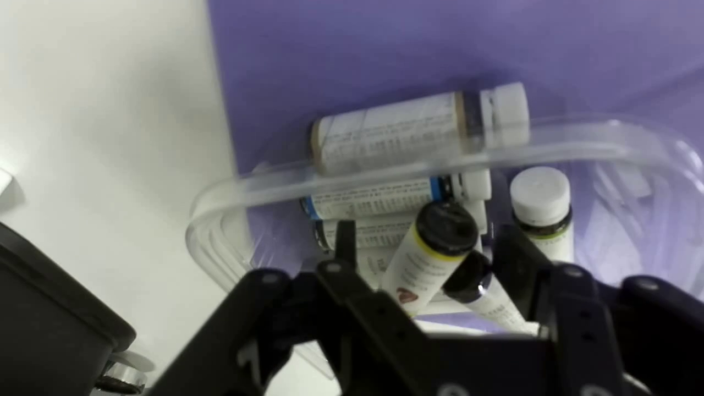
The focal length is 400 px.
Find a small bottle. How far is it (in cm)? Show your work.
Position in the image: (541, 183)
Opposite edges: (514, 218), (572, 212)
Size in the image = sqrt((572 - 514)**2 + (218 - 212)**2) = 58 px
Physical size ~ 2.3 cm
Distance = focal length * physical size / size in the image = 400 * 2.3 / 58 = 15.9 cm
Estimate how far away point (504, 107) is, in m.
0.13
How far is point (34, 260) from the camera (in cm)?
29.5
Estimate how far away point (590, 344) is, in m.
0.09
